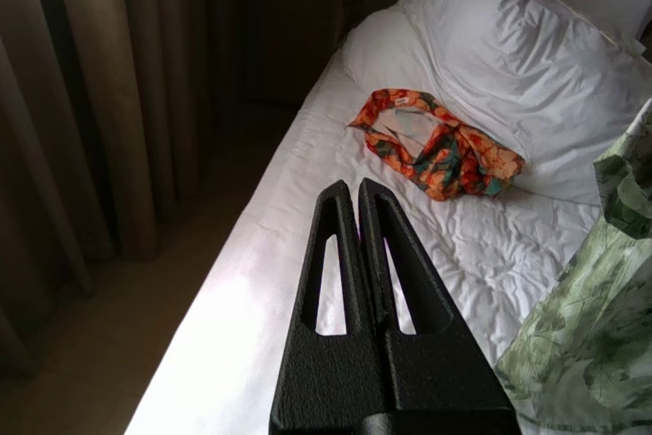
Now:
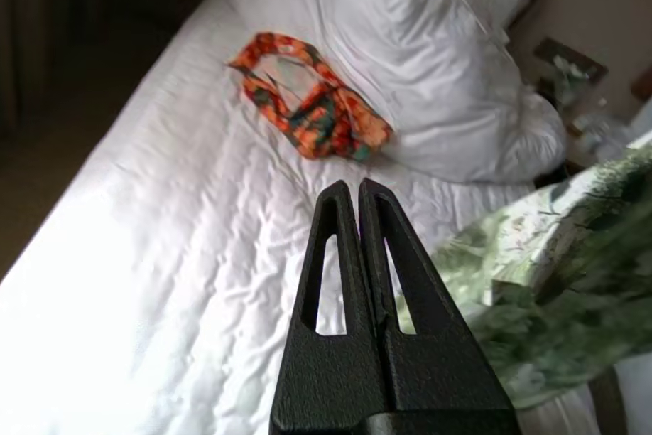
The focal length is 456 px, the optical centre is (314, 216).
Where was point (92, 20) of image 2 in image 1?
[230, 113]
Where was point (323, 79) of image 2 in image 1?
[442, 122]
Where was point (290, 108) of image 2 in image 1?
[413, 155]
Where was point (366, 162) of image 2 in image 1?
[501, 197]
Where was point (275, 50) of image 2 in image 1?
[391, 104]
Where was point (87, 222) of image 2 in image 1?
[239, 278]
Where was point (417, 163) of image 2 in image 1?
[558, 190]
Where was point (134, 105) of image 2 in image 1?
[270, 173]
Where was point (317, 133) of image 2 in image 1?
[444, 174]
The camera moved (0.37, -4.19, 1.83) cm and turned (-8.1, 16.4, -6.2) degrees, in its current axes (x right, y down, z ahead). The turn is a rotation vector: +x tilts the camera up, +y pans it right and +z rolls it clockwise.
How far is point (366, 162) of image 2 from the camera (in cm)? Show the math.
In image 1: (501, 197)
Lens distortion: small
Without the rotation = (501, 197) rotated by (8.1, -16.4, 6.2) degrees = (367, 147)
Disparity in y = 147 - 162 = -15 px
Pixels from centre = 147 - 216 = -69 px
Depth = (focal length * move down - pixels from centre * move ahead) / disparity = (456 * (-4.19) - (-69) * 1.83) / (-15) = (-1910.64 - (-126.27)) / (-15) = -1784.37 / (-15) = 119.0 cm
